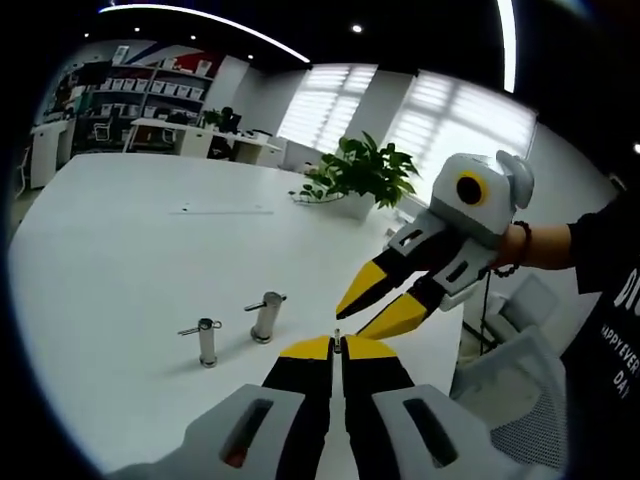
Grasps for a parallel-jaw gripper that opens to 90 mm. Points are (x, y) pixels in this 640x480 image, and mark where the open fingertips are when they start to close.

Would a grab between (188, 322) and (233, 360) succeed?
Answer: Yes

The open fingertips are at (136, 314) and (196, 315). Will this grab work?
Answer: No

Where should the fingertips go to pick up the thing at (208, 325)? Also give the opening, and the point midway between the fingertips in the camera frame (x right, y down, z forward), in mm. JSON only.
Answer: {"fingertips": [[194, 321], [219, 369]], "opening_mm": 56, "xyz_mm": [-113, 89, 147]}

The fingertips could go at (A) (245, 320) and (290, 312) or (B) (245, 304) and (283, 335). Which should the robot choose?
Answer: B

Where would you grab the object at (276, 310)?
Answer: [[243, 306], [287, 332]]

